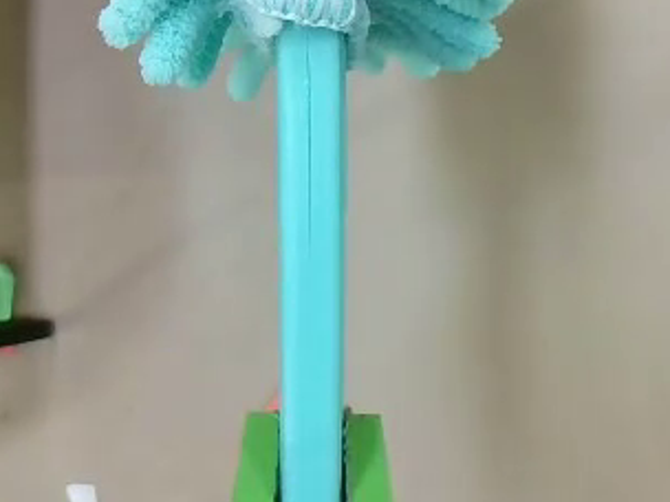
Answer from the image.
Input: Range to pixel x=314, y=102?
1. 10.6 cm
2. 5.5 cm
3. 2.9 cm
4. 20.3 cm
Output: 1
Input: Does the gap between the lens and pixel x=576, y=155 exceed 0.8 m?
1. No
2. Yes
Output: 1
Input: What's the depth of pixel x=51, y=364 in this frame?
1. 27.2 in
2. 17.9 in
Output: 2
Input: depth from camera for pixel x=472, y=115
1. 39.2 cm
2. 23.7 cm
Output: 1
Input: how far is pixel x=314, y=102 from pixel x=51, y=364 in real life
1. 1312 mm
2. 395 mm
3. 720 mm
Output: 2
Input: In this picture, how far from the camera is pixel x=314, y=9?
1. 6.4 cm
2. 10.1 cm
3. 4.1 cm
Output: 2
